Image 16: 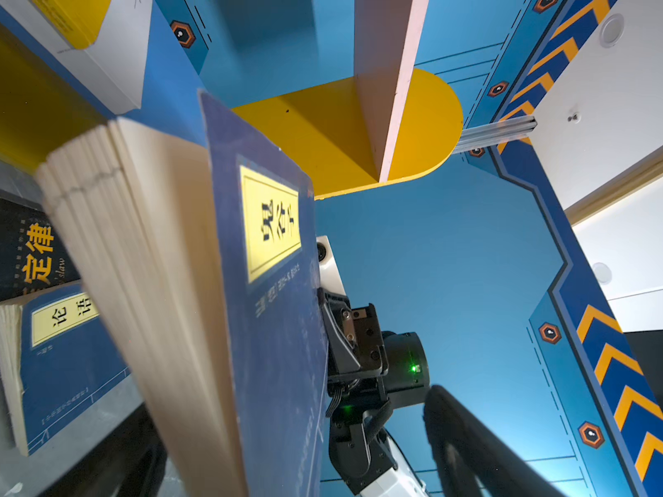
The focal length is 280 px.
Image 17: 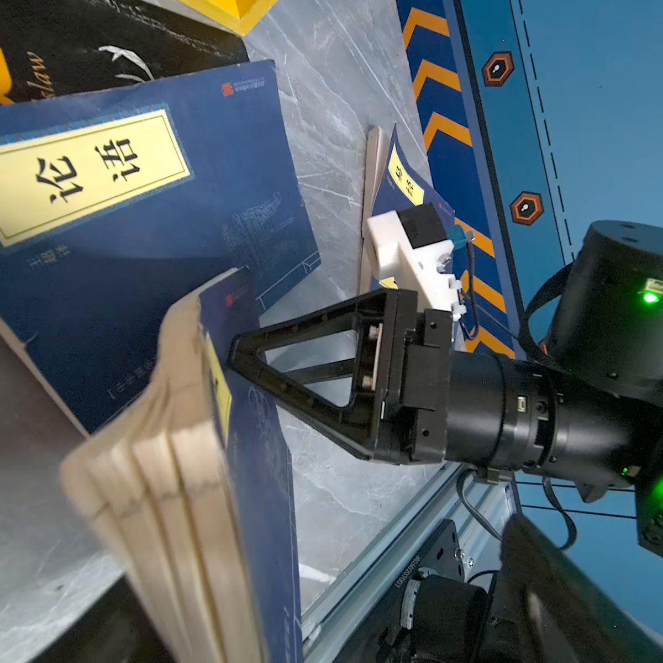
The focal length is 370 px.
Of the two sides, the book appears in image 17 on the left.
